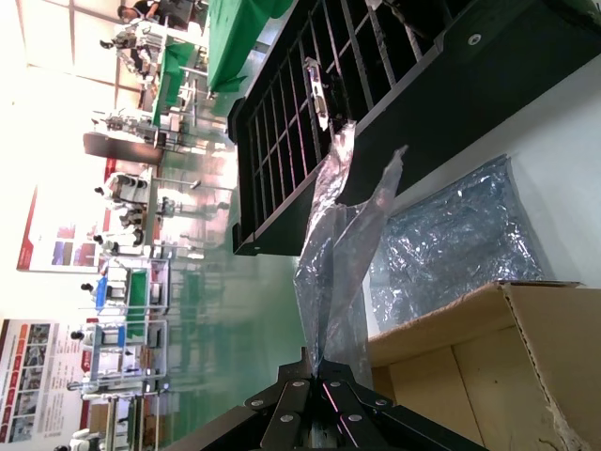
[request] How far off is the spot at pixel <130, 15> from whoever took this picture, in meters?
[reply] 5.62 meters
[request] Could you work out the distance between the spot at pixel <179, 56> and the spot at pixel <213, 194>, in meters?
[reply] 2.06 meters
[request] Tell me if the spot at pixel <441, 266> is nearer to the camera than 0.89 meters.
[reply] yes
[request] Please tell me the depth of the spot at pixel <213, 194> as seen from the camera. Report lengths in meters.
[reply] 4.97 meters
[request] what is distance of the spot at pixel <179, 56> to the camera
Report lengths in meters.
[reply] 5.20 meters
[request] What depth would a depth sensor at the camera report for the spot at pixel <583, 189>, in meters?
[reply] 0.34 meters
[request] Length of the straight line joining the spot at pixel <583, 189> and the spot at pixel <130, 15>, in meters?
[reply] 6.78 meters
